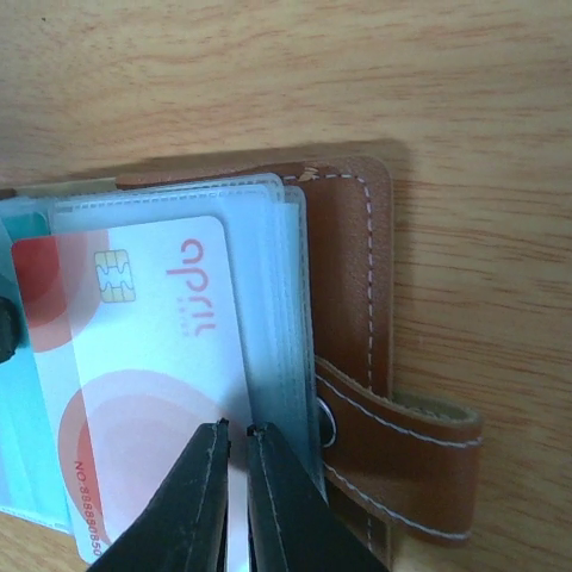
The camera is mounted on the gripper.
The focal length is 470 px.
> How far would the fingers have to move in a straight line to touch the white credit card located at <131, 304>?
The gap is 4 cm.
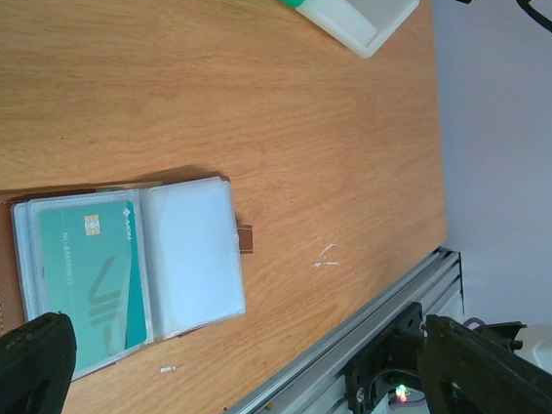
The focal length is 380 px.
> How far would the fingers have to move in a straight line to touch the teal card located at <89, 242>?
The gap is 14 cm.
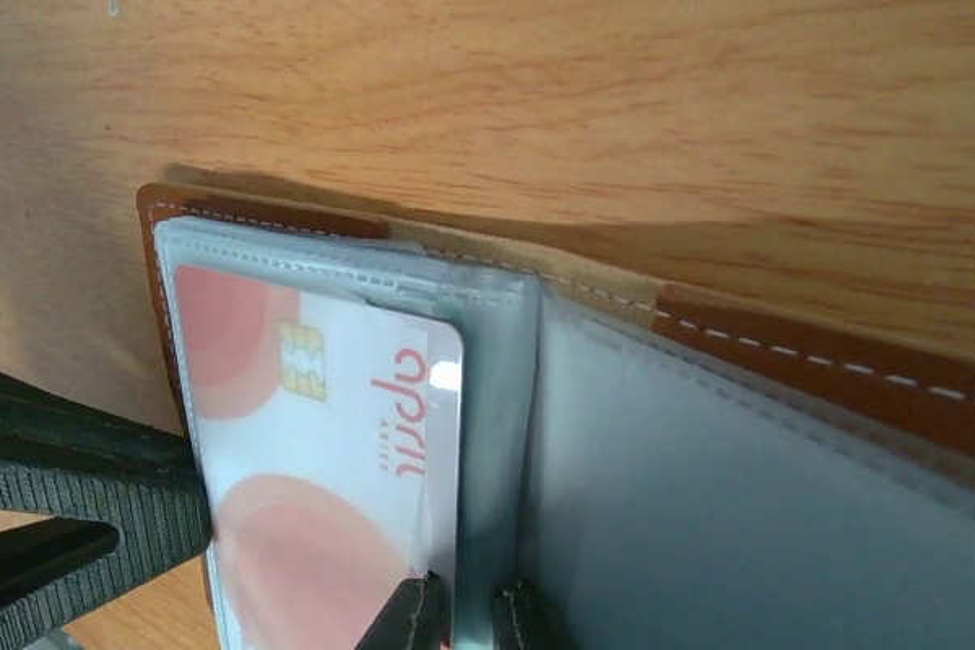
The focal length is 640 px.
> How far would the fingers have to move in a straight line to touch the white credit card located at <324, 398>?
The gap is 4 cm.
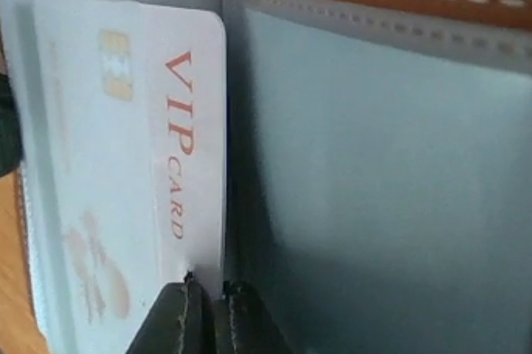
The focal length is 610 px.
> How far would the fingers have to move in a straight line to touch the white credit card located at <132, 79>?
The gap is 4 cm.
